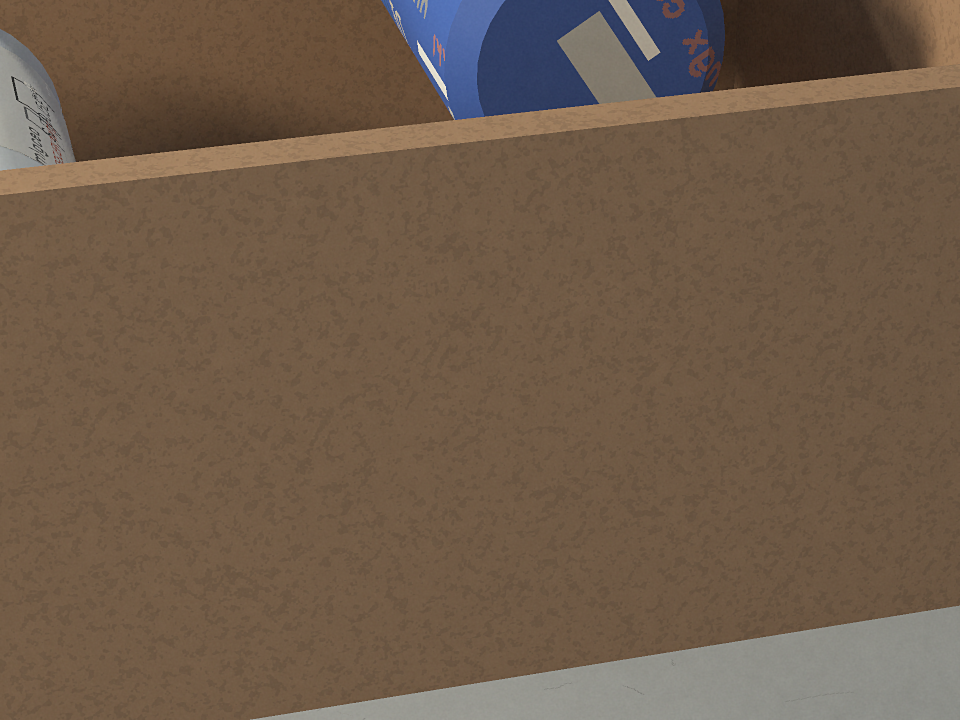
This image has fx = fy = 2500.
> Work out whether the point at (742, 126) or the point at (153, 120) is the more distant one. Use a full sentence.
Between the point at (742, 126) and the point at (153, 120), the greater distance from the camera belongs to the point at (153, 120).
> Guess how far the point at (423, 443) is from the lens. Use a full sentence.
The distance between the lens and the point at (423, 443) is 48.2cm.
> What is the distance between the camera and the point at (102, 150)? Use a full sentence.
The distance from the camera to the point at (102, 150) comes out to 70.6cm.
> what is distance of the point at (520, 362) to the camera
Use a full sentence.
By my estimate, the point at (520, 362) is 47.9cm from the camera.
